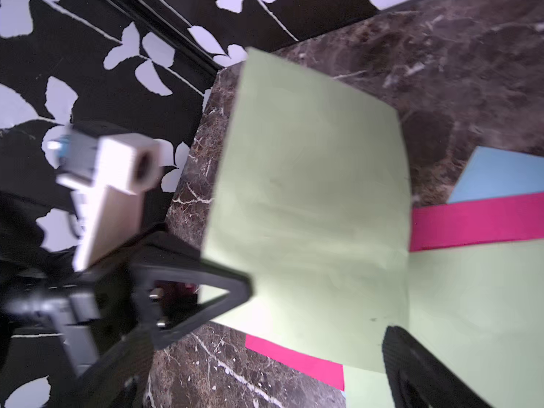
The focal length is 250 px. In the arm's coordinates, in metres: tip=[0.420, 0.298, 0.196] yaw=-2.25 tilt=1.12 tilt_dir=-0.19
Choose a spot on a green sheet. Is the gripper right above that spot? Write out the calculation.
Green sheet: pixel (314, 309)
Spot straight below the gripper: (375, 332)
Gap right in the image: about -0.026 m
Gap up in the image: about 0.013 m
Image right, in the arm's axes = (cos(yaw), sin(yaw)) = (cos(-2.25), sin(-2.25)) = (-0.628, -0.778)
Image up, in the arm's axes = (-sin(yaw), cos(yaw)) = (0.778, -0.628)
Move = gap right * image right + gap up * image up = -0.026 * (-0.628, -0.778) + 0.013 * (0.778, -0.628) = (0.026, 0.012) m
Goal = tip + move = (0.420, 0.298) + (0.026, 0.012) = (0.446, 0.310) m
Distance to move = sqrt(0.026^2 + 0.012^2) = 0.029 m
Lined up (within 0.02 m)? 0.029 >= 0.02, so no
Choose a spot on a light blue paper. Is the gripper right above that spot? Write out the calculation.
Light blue paper: pixel (501, 173)
Spot straight below the gripper: (375, 332)
Gap right in the image: about 0.090 m
Gap up in the image: about 0.108 m
Image right, in the arm's axes = (cos(yaw), sin(yaw)) = (cos(-2.25), sin(-2.25)) = (-0.628, -0.778)
Image up, in the arm's axes = (-sin(yaw), cos(yaw)) = (0.778, -0.628)
Move = gap right * image right + gap up * image up = 0.090 * (-0.628, -0.778) + 0.108 * (0.778, -0.628) = (0.028, -0.138) m
Goal = tip + move = (0.420, 0.298) + (0.028, -0.138) = (0.448, 0.160) m
Distance to move = sqrt(0.028^2 + (-0.138)^2) = 0.141 m
Lined up (within 0.02 m)? 0.141 >= 0.02, so no
